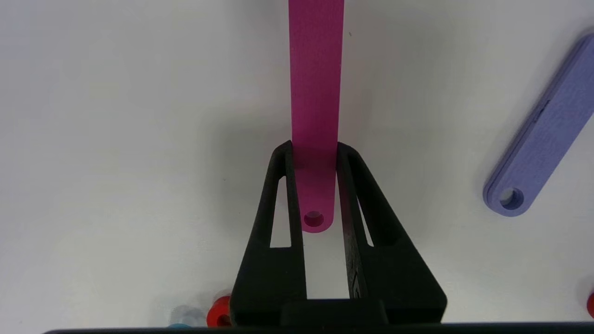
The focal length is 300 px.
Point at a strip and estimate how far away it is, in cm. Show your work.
Location: (315, 69)
Edge pixels: (291, 116), (338, 116)
Size in pixels = 338 - 291 = 47 px
Actual size ≈ 1.7 cm
Depth = focal length × actual size / size in pixels = 300 × 1.7 / 47 = 10.9 cm
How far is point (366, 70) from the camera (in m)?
0.139
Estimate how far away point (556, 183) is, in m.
0.139
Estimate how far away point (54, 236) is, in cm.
15.8
